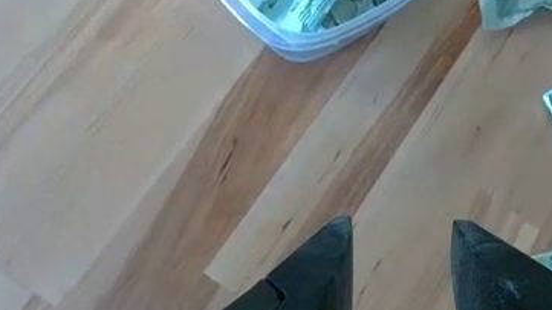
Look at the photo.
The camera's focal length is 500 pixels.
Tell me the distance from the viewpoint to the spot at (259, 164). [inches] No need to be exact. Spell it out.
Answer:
Ten inches
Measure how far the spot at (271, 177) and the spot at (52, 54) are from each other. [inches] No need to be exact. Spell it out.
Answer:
Five inches
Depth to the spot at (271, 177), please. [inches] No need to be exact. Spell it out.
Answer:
Ten inches
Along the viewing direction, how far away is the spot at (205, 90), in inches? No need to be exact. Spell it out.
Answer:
Ten inches
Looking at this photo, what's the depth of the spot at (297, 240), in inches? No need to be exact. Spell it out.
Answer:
Ten inches
